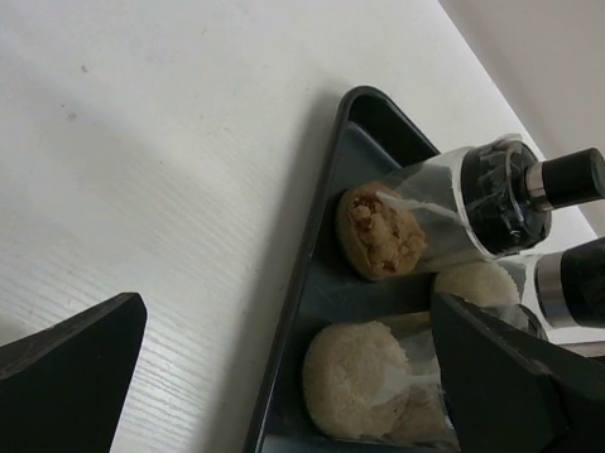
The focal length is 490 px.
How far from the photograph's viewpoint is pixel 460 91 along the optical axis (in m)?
0.483

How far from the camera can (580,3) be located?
19.00 inches

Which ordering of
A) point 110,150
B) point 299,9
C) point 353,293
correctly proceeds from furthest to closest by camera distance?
1. point 299,9
2. point 353,293
3. point 110,150

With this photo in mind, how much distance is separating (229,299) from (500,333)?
15.8 cm

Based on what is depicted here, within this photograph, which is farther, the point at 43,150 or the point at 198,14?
the point at 198,14

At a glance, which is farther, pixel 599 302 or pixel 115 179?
pixel 599 302

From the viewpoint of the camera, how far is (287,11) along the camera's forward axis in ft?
1.063

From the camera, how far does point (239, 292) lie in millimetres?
244

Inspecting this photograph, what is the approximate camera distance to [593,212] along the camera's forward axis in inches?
27.14

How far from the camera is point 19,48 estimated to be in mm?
199

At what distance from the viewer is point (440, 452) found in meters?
0.328

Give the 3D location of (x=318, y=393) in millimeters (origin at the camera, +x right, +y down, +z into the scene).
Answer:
(8, 84, 244)

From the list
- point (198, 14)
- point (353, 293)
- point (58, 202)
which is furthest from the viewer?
point (353, 293)

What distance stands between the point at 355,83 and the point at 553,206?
0.174 m

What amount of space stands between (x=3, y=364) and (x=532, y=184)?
0.228 meters

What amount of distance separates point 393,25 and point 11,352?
399 millimetres

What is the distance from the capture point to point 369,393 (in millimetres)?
226

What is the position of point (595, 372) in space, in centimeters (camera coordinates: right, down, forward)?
(4.9, 2.4, 8.0)

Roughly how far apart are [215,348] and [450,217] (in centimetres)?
13.3

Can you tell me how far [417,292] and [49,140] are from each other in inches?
9.98

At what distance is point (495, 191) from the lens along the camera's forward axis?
0.236 meters

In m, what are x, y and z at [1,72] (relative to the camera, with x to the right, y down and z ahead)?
(-0.117, -0.060, 0.192)

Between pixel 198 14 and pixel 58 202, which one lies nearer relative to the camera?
pixel 58 202
